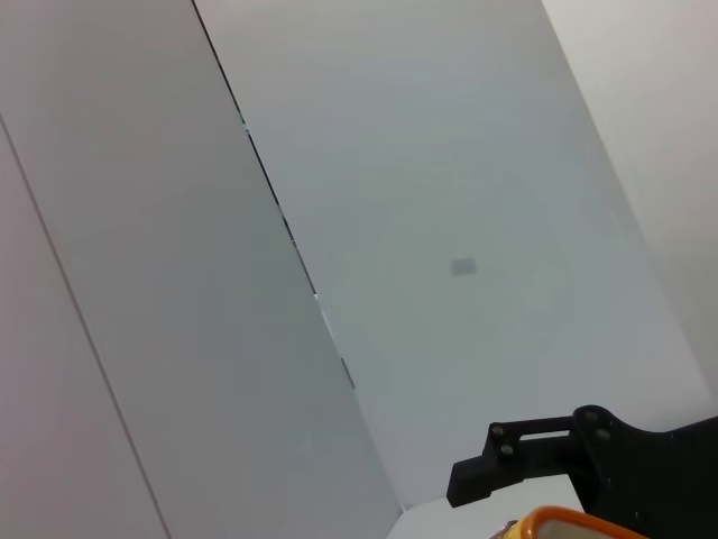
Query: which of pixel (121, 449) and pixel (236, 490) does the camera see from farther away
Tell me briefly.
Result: Checking pixel (121, 449) against pixel (236, 490), the farther from the camera turns out to be pixel (236, 490).
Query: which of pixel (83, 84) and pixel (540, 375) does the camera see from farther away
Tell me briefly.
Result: Checking pixel (83, 84) against pixel (540, 375), the farther from the camera turns out to be pixel (540, 375).
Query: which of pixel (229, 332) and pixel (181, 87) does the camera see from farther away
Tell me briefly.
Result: Checking pixel (229, 332) against pixel (181, 87), the farther from the camera turns out to be pixel (181, 87).
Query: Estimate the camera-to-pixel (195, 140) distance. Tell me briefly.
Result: Looking through the camera, pixel (195, 140) is about 82.9 centimeters away.
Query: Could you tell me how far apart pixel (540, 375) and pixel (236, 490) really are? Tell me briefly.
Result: The distance separating pixel (540, 375) and pixel (236, 490) is roughly 40.7 centimeters.
